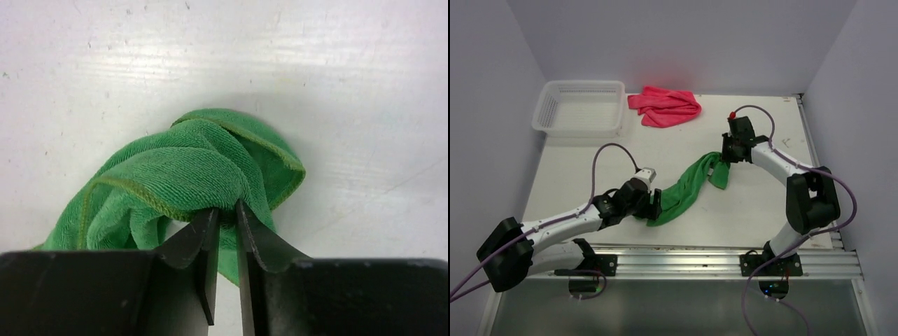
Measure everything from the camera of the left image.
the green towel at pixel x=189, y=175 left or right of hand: Left.
